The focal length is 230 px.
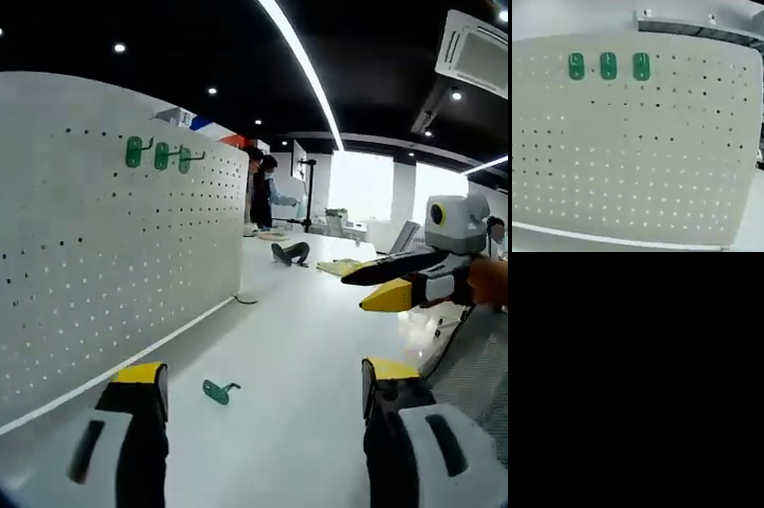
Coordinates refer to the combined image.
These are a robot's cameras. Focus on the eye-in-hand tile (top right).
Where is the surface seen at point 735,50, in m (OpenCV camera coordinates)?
(0.176, -0.130, 0.353)

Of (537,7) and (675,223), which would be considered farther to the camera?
(537,7)

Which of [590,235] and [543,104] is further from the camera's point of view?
[590,235]

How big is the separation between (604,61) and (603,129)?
11.0 centimetres

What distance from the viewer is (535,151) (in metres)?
0.37

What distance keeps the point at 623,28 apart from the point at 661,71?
2.56 metres

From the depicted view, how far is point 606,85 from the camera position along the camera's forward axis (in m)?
0.36

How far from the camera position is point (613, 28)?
2.65 m

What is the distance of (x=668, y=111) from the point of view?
364 millimetres

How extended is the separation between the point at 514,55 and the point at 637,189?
31.6cm

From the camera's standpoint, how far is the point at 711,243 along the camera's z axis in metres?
0.40

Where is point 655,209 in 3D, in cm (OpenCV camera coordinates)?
(3.6, 14.2, 38.5)

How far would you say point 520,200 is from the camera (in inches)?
15.03

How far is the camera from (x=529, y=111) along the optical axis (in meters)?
0.36

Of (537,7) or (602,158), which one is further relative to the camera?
(537,7)

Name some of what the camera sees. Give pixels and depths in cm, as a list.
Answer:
- pegboard (605, 147): 37.0 cm

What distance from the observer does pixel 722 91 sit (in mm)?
361

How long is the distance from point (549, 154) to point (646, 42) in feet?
0.82
